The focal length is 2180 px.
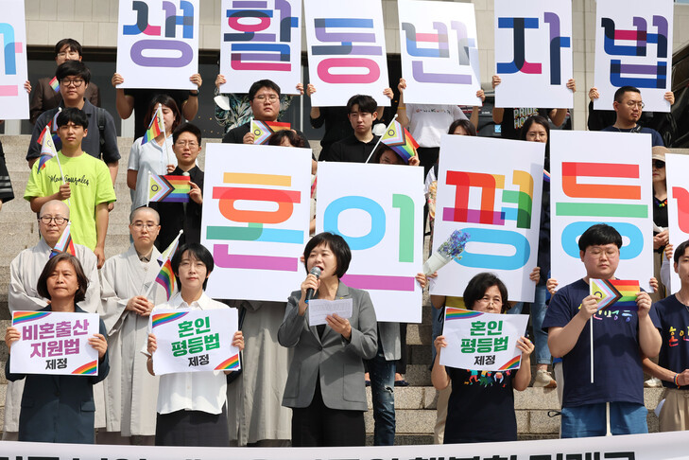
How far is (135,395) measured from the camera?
46.4ft

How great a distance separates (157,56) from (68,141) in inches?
104

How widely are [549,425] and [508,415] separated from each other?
10.0 ft

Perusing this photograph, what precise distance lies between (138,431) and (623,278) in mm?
3524

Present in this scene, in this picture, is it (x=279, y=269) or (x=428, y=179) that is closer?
(x=279, y=269)

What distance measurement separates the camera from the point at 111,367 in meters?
14.4

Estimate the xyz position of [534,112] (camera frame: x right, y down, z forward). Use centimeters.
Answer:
(178, -110, 2033)

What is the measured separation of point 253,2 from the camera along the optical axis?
2000 cm

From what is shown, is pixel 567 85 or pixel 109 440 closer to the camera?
pixel 109 440

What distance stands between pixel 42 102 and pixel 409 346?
570 centimetres

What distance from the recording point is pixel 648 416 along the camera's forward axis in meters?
15.7

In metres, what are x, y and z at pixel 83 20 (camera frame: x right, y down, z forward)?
(-4.16, -3.33, 34.66)

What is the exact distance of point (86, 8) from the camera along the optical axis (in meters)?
34.7

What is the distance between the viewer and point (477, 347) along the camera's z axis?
12.4 meters

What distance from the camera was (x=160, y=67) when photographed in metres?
19.3

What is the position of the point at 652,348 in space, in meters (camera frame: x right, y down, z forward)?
(1.76, 0.68, 12.43)

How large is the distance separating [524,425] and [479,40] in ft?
59.2

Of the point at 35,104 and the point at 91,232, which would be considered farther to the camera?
the point at 35,104

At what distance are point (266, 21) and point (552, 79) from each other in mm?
2686

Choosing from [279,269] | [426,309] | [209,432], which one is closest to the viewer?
[209,432]

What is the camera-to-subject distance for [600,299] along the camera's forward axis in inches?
482

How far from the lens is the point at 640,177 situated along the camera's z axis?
51.5 ft

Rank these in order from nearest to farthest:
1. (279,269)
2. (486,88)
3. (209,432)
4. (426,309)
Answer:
(209,432) < (279,269) < (426,309) < (486,88)
